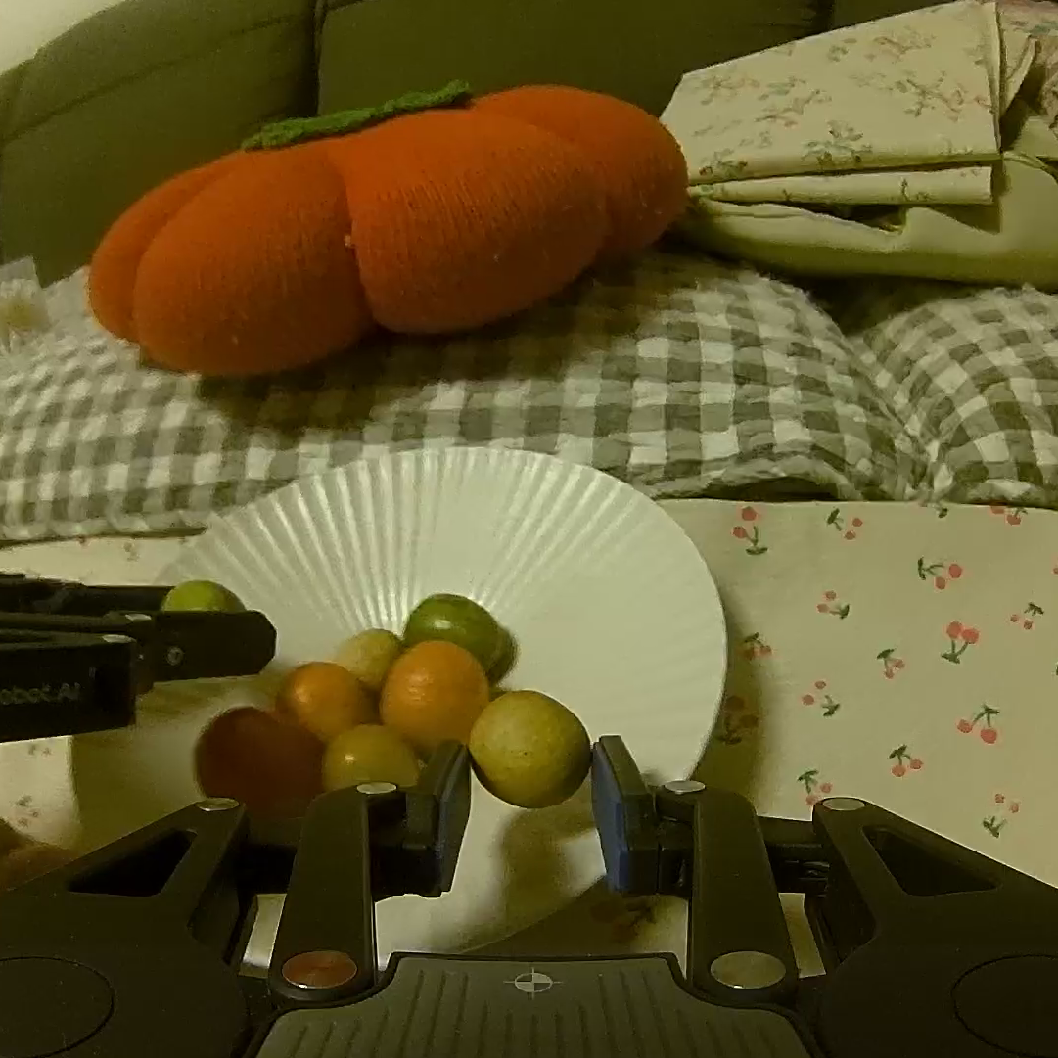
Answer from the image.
To turn away from the red tomato at (259, 759), should the wrist camera pan right or left?
Answer:
right
To spot the red tomato at (259, 759) near the beginning of an edge-to-edge sweep of the photo, should the sweep begin at the right or left edge?
Answer:
left
If the fruit at (526, 741) and the orange pumpkin cushion at (444, 219) were each laid flat in a case, which would need the shorter case, the orange pumpkin cushion at (444, 219) or the fruit at (526, 741)?
Answer:
the fruit
